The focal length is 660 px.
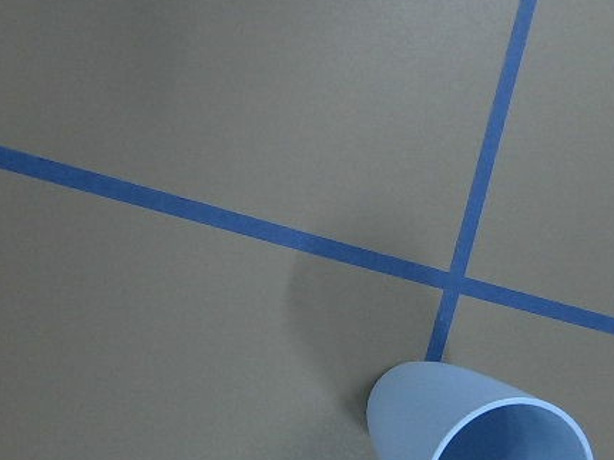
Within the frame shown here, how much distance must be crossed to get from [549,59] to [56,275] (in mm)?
290

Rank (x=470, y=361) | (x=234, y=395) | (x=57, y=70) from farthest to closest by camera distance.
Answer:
(x=470, y=361)
(x=234, y=395)
(x=57, y=70)

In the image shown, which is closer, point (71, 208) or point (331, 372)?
point (71, 208)

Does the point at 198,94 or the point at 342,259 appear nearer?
the point at 198,94

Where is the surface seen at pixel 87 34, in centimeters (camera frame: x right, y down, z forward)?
(-10.4, -9.3, 31.6)

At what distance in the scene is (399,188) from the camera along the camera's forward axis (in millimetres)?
360

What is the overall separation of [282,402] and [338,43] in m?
0.19

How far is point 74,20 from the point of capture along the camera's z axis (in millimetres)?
314

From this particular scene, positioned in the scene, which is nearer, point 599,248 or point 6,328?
point 6,328

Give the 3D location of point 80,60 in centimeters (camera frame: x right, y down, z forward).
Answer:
(-10.7, -8.0, 31.6)

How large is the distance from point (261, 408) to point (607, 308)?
0.711 ft

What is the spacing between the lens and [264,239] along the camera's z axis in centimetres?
34.4

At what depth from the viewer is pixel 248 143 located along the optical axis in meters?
0.34

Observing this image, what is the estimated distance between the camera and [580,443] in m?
0.28

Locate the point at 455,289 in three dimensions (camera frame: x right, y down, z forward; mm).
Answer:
(84, 34, 373)

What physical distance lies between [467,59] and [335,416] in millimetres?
209

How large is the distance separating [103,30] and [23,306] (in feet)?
0.45

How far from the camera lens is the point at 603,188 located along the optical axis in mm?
392

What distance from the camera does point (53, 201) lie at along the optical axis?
0.32 m

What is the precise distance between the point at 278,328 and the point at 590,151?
210 millimetres

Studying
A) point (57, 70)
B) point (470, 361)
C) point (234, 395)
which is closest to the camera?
point (57, 70)

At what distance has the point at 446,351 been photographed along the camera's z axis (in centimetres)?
37.4

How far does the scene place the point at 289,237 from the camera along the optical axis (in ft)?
1.14
